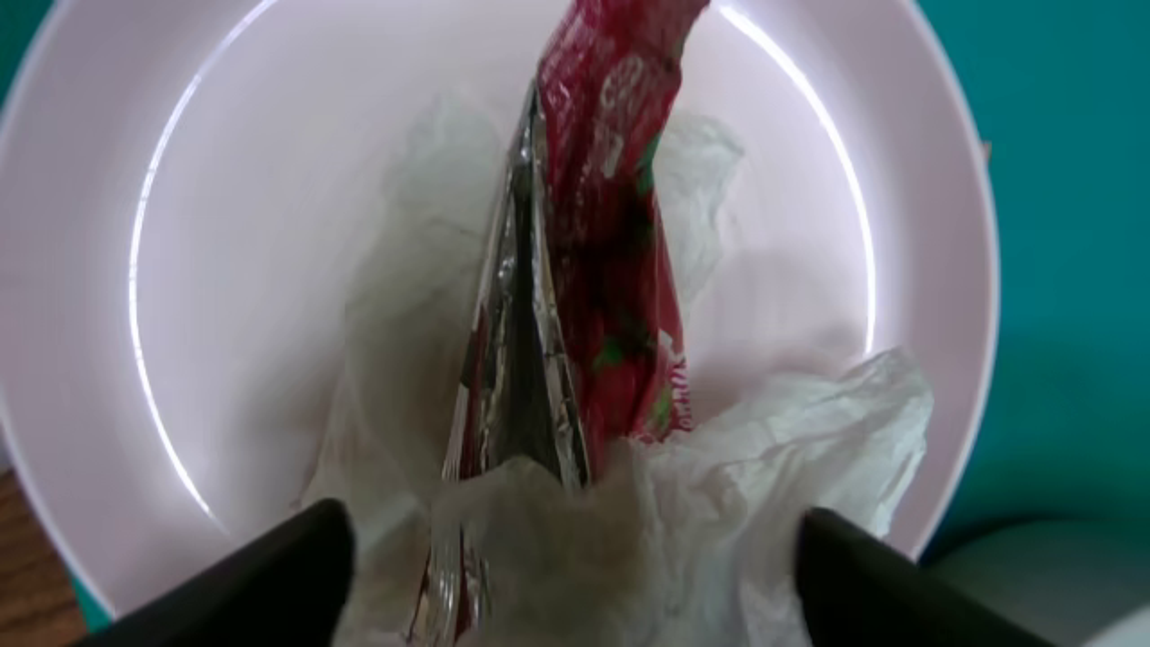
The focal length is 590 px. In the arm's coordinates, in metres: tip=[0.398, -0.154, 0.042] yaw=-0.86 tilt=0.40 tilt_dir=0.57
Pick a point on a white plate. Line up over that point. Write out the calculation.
White plate: at (212, 114)
Where the gripper would land: (571, 531)
Offset right in the picture ≈ -0.069 m
Offset up in the picture ≈ 0.072 m
Picture right, in the arm's axes = (cos(yaw), sin(yaw)) = (cos(-0.86), sin(-0.86)) = (0.652, -0.758)
Picture up, in the arm's axes = (-sin(yaw), cos(yaw)) = (0.758, 0.652)
Move = offset right × picture right + offset up × picture up = -0.069 × (0.652, -0.758) + 0.072 × (0.758, 0.652) = (0.010, 0.099) m
Target = tip + move = (0.398, -0.154) + (0.010, 0.099) = (0.408, -0.055) m
Length of the move = √(0.010² + 0.099²) = 0.100 m
Lined up already (within 0.02 m)? 0.100 ≥ 0.02, so no
